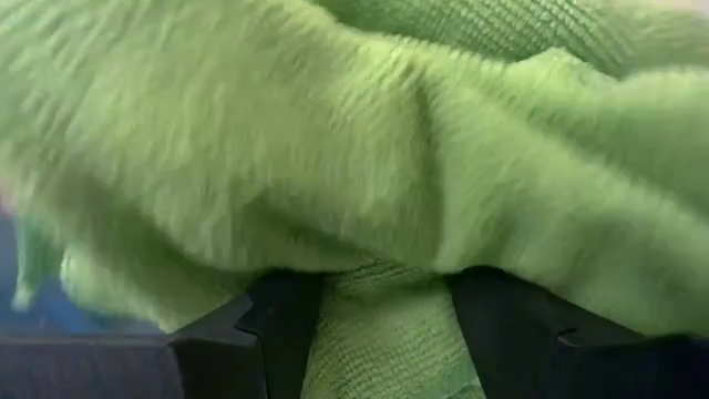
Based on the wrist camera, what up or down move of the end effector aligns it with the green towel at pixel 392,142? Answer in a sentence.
Seen from the wrist camera, the green towel at pixel 392,142 sits off the gripper axis vertically, at 1.6 in up.
